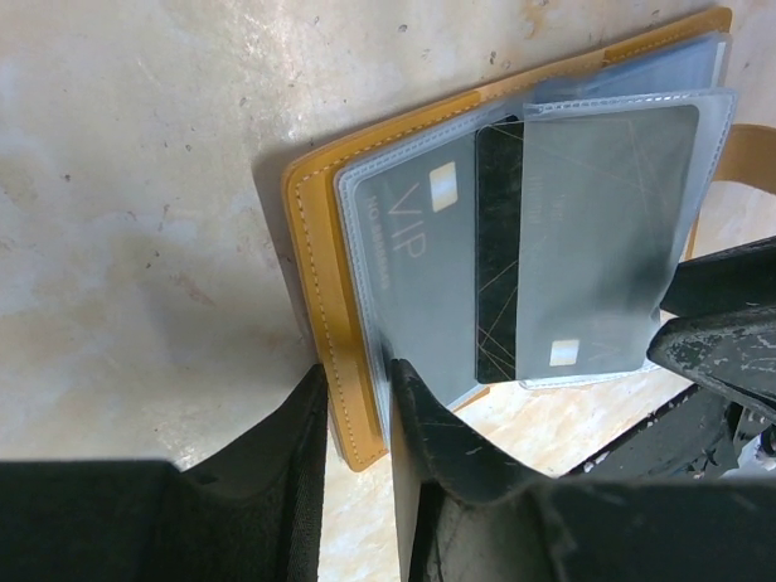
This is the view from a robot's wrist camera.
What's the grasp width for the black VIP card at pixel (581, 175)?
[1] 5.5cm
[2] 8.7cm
[1] 5.5cm
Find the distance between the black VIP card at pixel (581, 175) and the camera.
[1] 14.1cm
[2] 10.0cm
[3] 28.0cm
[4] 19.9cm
[1] 14.1cm
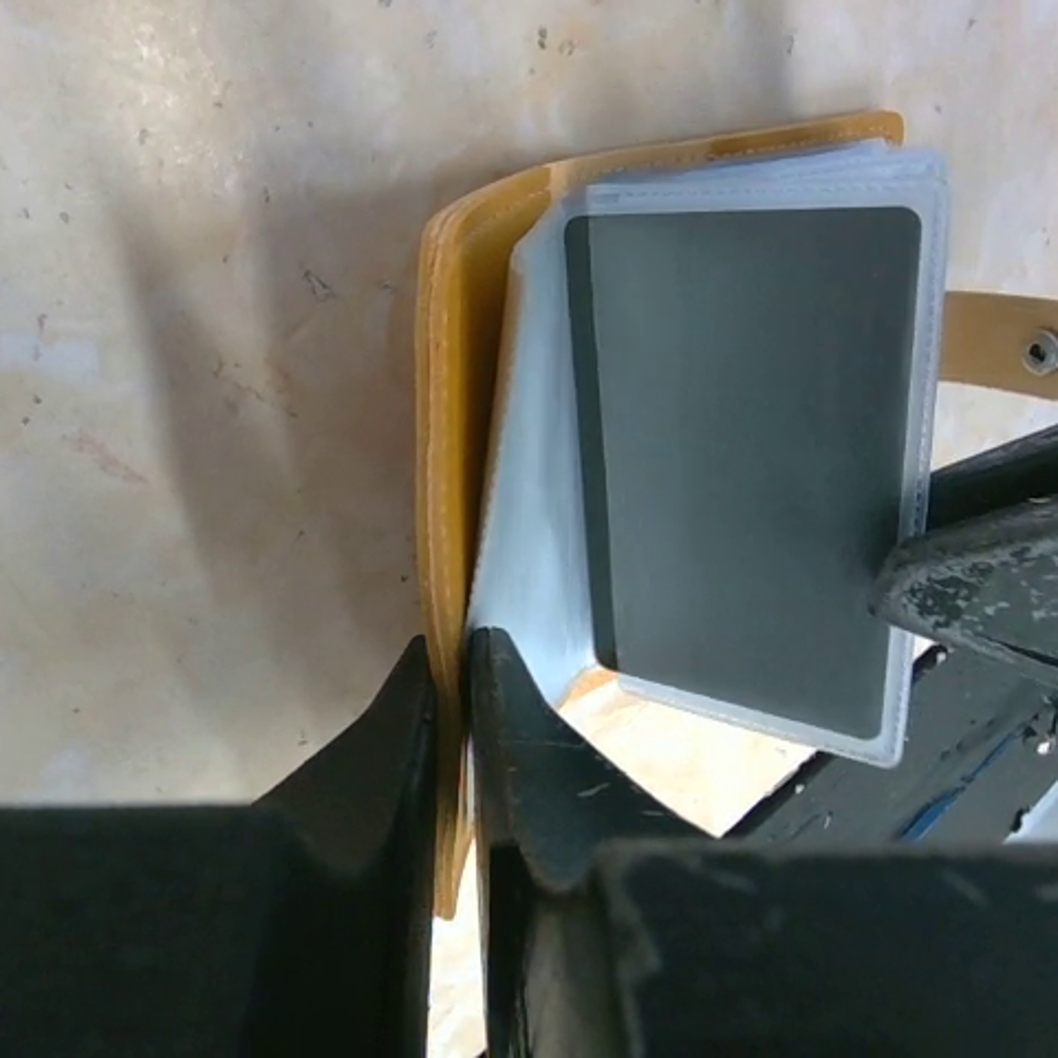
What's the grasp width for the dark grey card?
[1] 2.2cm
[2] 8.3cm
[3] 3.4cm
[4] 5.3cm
[4] 5.3cm
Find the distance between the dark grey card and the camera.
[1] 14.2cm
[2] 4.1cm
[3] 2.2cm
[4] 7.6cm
[1] 14.2cm
